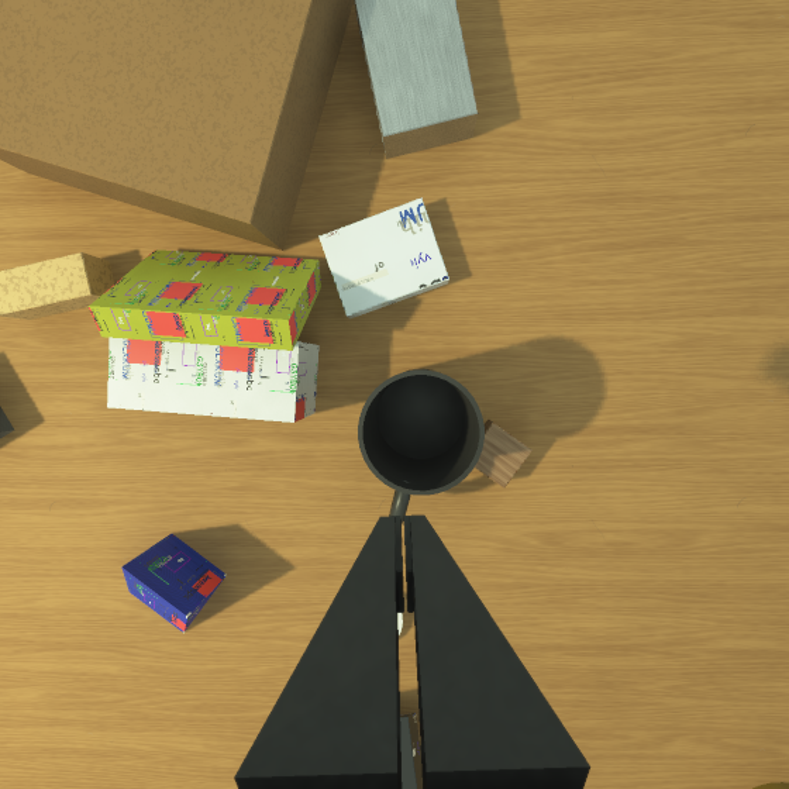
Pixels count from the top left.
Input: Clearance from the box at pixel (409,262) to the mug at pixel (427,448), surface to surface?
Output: ~5.5cm.
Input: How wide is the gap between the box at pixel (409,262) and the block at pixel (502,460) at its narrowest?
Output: ~11.3cm.
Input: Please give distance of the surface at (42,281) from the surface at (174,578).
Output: ~24.8cm.
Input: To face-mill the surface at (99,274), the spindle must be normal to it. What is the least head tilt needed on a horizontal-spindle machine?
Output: ~0°.
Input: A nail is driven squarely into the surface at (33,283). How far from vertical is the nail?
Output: ~0°.
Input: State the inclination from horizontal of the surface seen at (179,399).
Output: ~0°.
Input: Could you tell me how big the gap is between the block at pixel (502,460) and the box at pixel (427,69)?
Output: ~21.8cm.
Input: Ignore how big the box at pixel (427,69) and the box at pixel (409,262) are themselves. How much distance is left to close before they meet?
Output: ~4.1cm.
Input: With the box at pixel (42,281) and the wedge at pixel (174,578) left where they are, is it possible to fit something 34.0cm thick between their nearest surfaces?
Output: Nope.
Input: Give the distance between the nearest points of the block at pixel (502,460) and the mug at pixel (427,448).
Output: ~0.8cm.
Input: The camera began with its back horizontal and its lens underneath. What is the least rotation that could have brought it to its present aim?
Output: ~5°.
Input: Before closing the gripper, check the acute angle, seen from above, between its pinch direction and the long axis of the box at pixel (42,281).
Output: ~9°.
